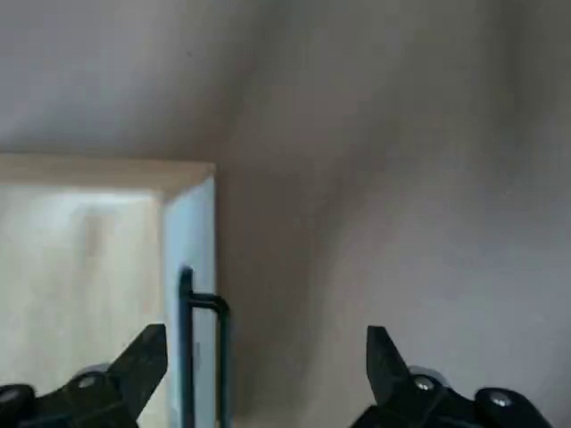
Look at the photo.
depth of pixel 179,44 (metres) = 0.35
pixel 535,277 rearward offset from pixel 165,225 (metres) = 0.23
pixel 420,403 depth from viewpoint (metres) = 0.09
further back: pixel 124,48 or pixel 60,259 = pixel 124,48
pixel 158,205 depth (metres) = 0.18
3D distance between pixel 535,277 and pixel 158,205 (metres) = 0.45
